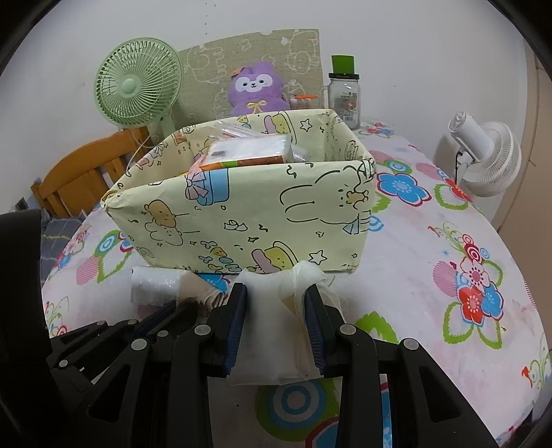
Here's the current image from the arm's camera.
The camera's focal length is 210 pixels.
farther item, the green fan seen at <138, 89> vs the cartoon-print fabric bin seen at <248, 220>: green fan
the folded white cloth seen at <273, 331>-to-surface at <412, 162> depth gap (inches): 8
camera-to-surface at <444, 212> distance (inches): 8
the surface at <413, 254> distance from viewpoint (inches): 7
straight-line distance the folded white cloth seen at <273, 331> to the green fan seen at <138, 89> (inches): 19
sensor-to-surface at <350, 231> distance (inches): 5
